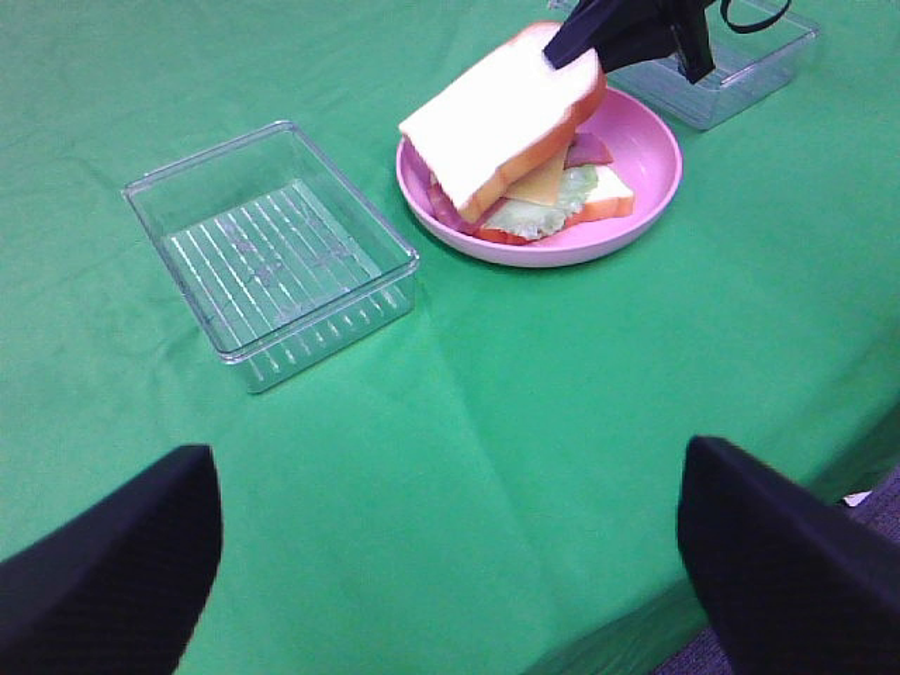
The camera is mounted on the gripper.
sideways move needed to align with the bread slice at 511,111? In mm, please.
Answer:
Right by 48 mm.
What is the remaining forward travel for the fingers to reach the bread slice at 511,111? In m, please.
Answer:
0.374 m.
